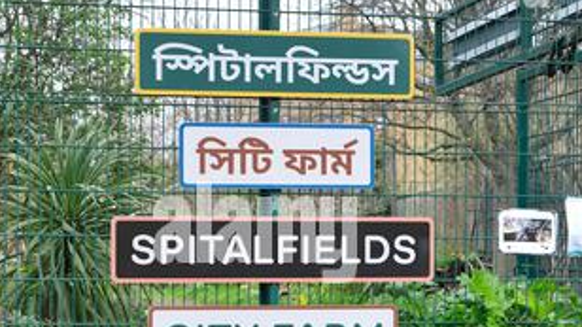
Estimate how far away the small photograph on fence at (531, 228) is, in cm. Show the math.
Endpoints: (497, 231), (558, 231)
Actual span ≈ 34.1 cm
Span in pixels = 558 - 497 = 61 px
Focal length ≈ 1000 px
Distance from the camera = focal length * actual span / span in pixels = 1000 * 34.1 / 61 = 559.0 cm
